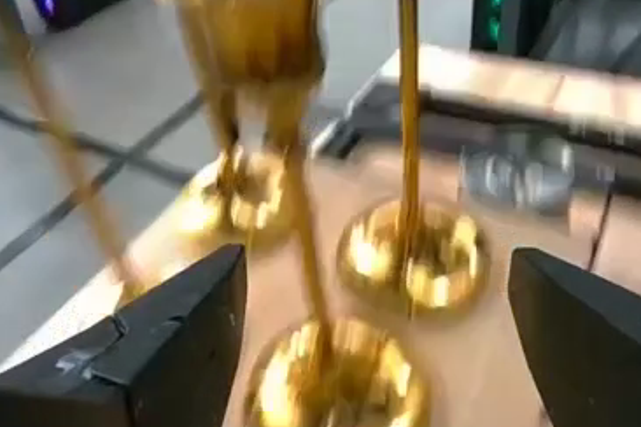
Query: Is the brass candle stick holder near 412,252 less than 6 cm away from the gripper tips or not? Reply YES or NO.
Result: NO
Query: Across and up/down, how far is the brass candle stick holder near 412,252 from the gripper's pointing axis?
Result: 2.4 cm to the right, 5.7 cm down
